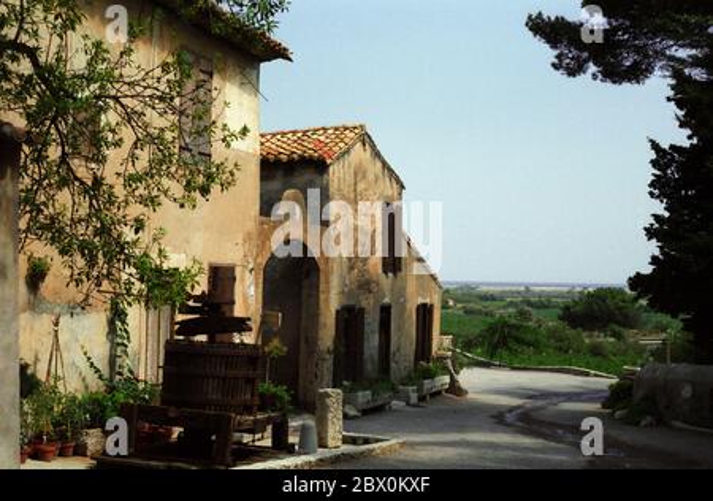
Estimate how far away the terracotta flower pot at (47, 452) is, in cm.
990.6
